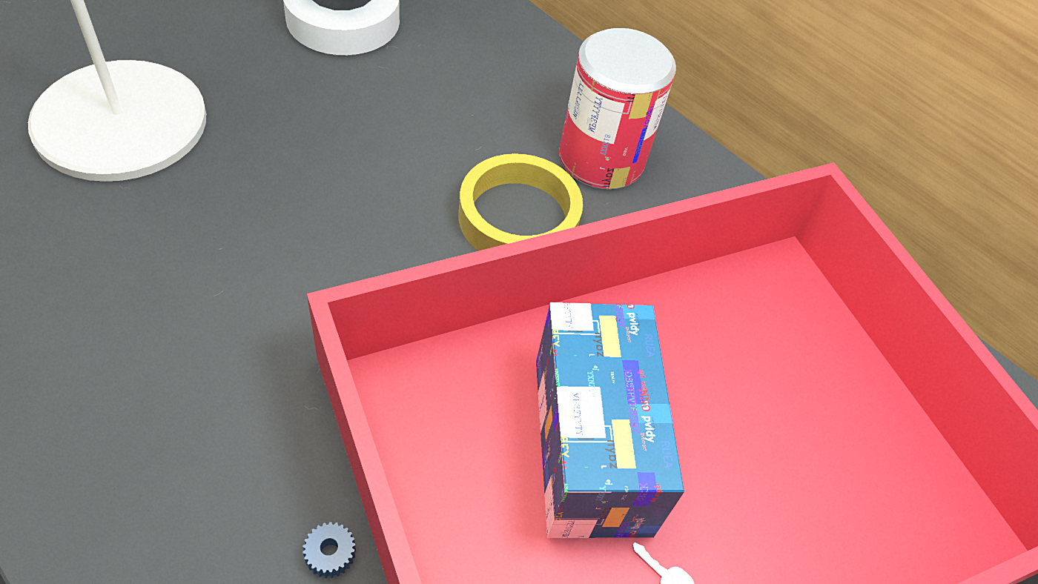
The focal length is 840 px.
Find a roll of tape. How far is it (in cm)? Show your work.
Pixel: (517, 174)
Opposite edges: (459, 210), (575, 181)
Size in pixels = √((575 − 459)² + (210 − 181)²) = 120 px
Actual size ≈ 9.7 cm
Depth = focal length × actual size / size in pixels = 840 × 9.7 / 120 = 67.9 cm
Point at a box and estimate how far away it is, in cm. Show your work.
Pixel: (605, 423)
Opposite edges: (602, 303), (617, 537)
Size in pixels = √((617 − 602)² + (537 − 303)²) = 234 px
Actual size ≈ 14.3 cm
Depth = focal length × actual size / size in pixels = 840 × 14.3 / 234 = 51.3 cm
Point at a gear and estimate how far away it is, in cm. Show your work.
Pixel: (334, 560)
Opposite edges: (304, 555), (354, 544)
Size in pixels = √((354 − 304)² + (555 − 544)²) = 51 px
Actual size ≈ 2.9 cm
Depth = focal length × actual size / size in pixels = 840 × 2.9 / 51 = 47.8 cm
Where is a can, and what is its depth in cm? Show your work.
Pixel: (615, 107)
Opposite edges: (601, 188), (633, 29)
Size in pixels = √((633 − 601)² + (188 − 29)²) = 162 px
Actual size ≈ 12.6 cm
Depth = focal length × actual size / size in pixels = 840 × 12.6 / 162 = 65.3 cm
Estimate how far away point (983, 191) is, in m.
0.896
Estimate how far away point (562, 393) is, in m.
0.492
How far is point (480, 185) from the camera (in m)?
0.669
